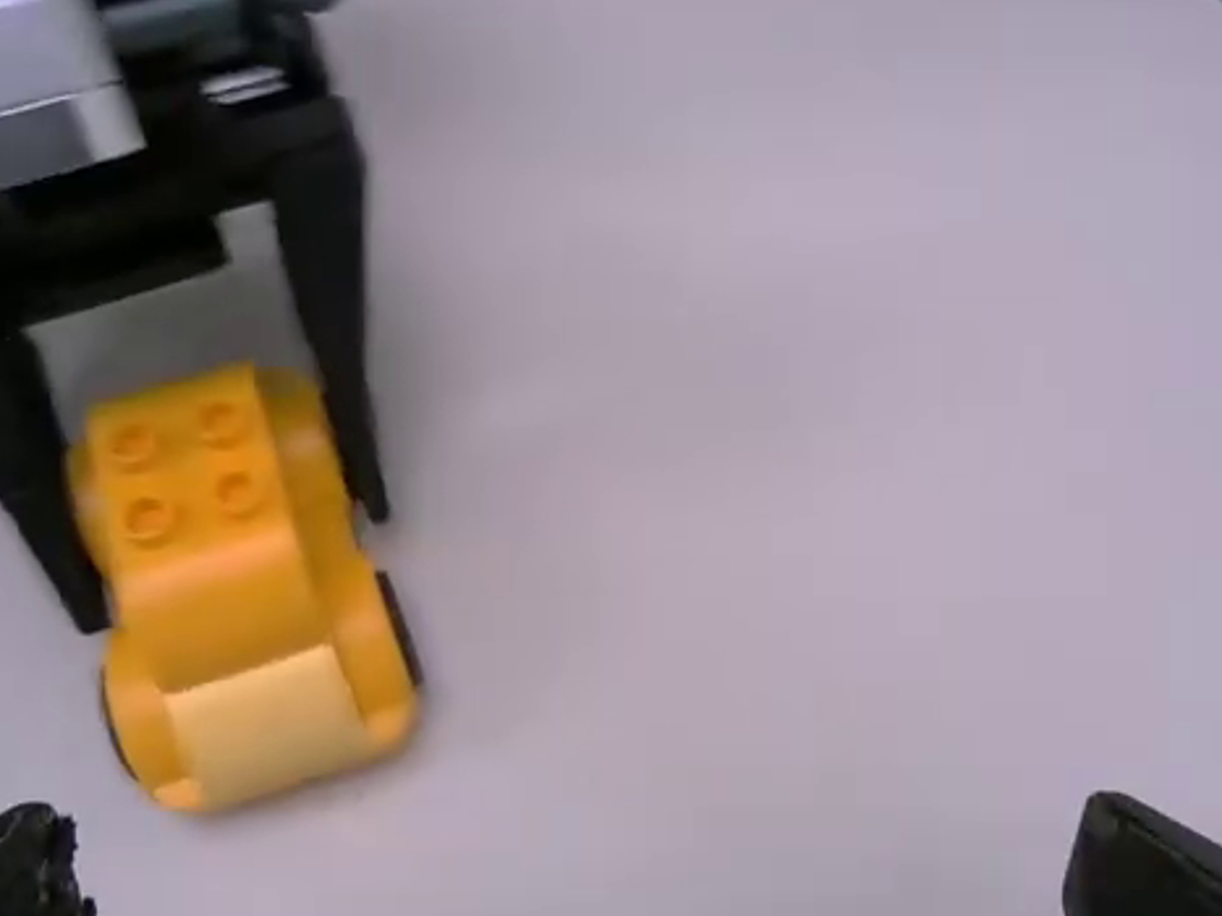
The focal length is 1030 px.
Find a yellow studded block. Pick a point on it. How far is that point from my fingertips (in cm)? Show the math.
Where the fingertips would meet: pixel (573, 859), depth ≈ 9.5 cm
Yellow studded block: pixel (257, 679), depth ≈ 19.3 cm
Ahead = object depth - fingertip depth = 19.3 - 9.5 = 9.8 cm
Right of the fingertips ≈ -5.9 cm
Down from the fingertips ≈ 0.2 cm
Distance = √(ahead² + right² + down²) = √(9.8² + (-5.9)² + 0.2²) = 11.4 cm
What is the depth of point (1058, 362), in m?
0.282
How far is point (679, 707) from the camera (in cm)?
23.0
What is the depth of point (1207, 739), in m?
0.232
